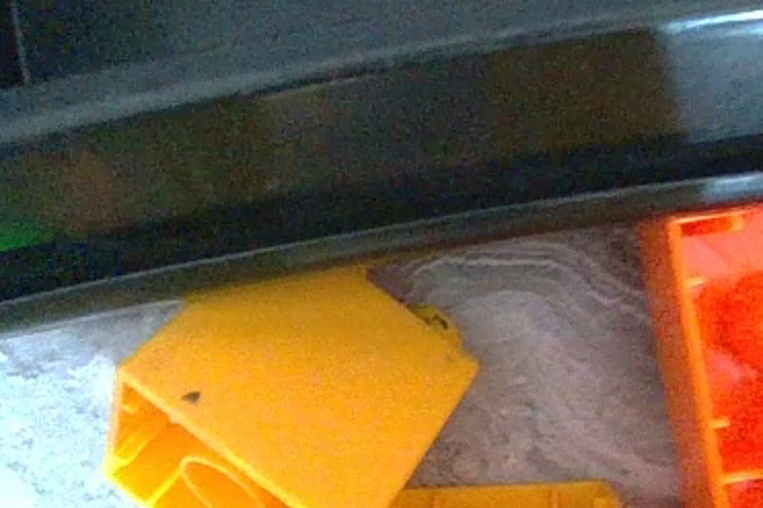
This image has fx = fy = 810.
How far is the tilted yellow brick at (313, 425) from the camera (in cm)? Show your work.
Real size ≈ 3.2 cm
Edge pixels: (163, 329), (403, 484)
Size in the image = √((403 - 163)² + (484 - 329)²) = 286 px
Distance from the camera = focal length × real size / size in the image = 810 × 3.2 / 286 = 9.1 cm
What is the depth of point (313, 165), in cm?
7.3
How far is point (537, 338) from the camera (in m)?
0.11
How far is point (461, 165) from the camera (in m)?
0.07
